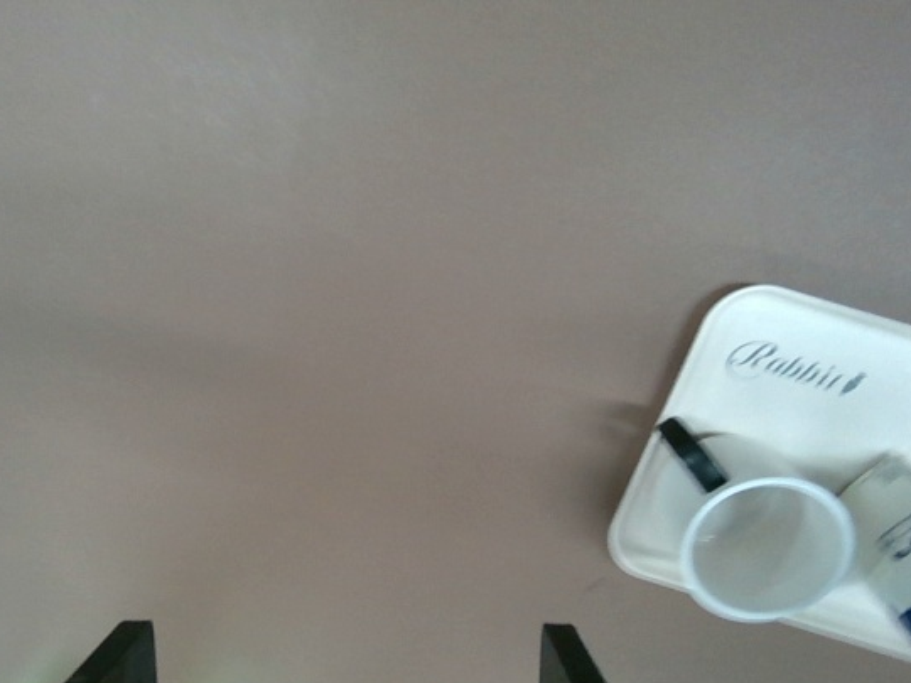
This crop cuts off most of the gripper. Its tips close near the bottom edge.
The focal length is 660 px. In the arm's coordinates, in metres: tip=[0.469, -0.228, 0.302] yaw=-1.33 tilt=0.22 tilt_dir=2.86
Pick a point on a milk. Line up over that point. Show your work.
Milk: pixel (898, 532)
Going straight down, the gripper lands at: (422, 376)
Gap right in the picture ≈ 0.293 m
Gap up in the picture ≈ -0.080 m
Picture right, in the arm's axes = (cos(yaw), sin(yaw)) = (cos(-1.33), sin(-1.33)) = (0.238, -0.971)
Picture up, in the arm's axes = (-sin(yaw), cos(yaw)) = (0.971, 0.238)
Move = gap right × picture right + gap up × picture up = 0.293 × (0.238, -0.971) + (-0.080) × (0.971, 0.238) = (-0.008, -0.304) m
Goal = tip + move = (0.469, -0.228) + (-0.008, -0.304) = (0.461, -0.532) m
Length of the move = √((-0.008)² + (-0.304)²) = 0.304 m
Lined up to begin with (within 0.02 m)? 0.304 ≥ 0.02, so no
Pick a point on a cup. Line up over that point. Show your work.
Cup: pixel (766, 547)
Going straight down, the gripper lands at: (422, 376)
Gap right in the picture ≈ 0.233 m
Gap up in the picture ≈ -0.108 m
Picture right, in the arm's axes = (cos(yaw), sin(yaw)) = (cos(-1.33), sin(-1.33)) = (0.238, -0.971)
Picture up, in the arm's axes = (-sin(yaw), cos(yaw)) = (0.971, 0.238)
Move = gap right × picture right + gap up × picture up = 0.233 × (0.238, -0.971) + (-0.108) × (0.971, 0.238) = (-0.049, -0.252) m
Goal = tip + move = (0.469, -0.228) + (-0.049, -0.252) = (0.420, -0.480) m
Length of the move = √((-0.049)² + (-0.252)²) = 0.257 m
Lined up to begin with (within 0.02 m)? 0.257 ≥ 0.02, so no
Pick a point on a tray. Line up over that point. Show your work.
Tray: pixel (788, 363)
Going straight down, the gripper lands at: (422, 376)
Gap right in the picture ≈ 0.242 m
Gap up in the picture ≈ 0.013 m
Picture right, in the arm's axes = (cos(yaw), sin(yaw)) = (cos(-1.33), sin(-1.33)) = (0.238, -0.971)
Picture up, in the arm's axes = (-sin(yaw), cos(yaw)) = (0.971, 0.238)
Move = gap right × picture right + gap up × picture up = 0.242 × (0.238, -0.971) + 0.013 × (0.971, 0.238) = (0.070, -0.232) m
Goal = tip + move = (0.469, -0.228) + (0.070, -0.232) = (0.539, -0.460) m
Length of the move = √(0.070² + (-0.232)²) = 0.242 m
Lined up to begin with (within 0.02 m)? 0.242 ≥ 0.02, so no
